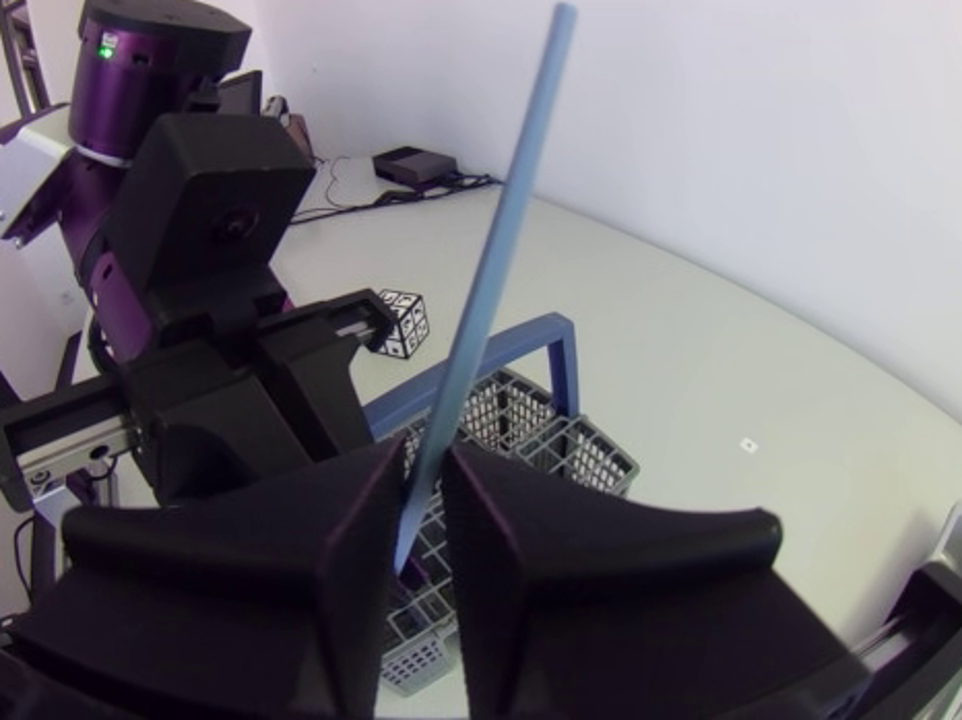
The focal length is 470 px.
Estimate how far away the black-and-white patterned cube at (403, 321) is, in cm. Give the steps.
Actual size ≈ 8.0 cm
Opposite edges: (402, 358), (405, 294)
Size in the image = sqrt((405 - 402)^2 + (358 - 294)^2) = 64 px
Distance = focal length * actual size / size in the image = 470 * 8.0 / 64 = 58.8 cm
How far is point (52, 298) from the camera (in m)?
2.20
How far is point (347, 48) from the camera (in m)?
1.38
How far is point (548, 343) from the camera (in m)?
0.27
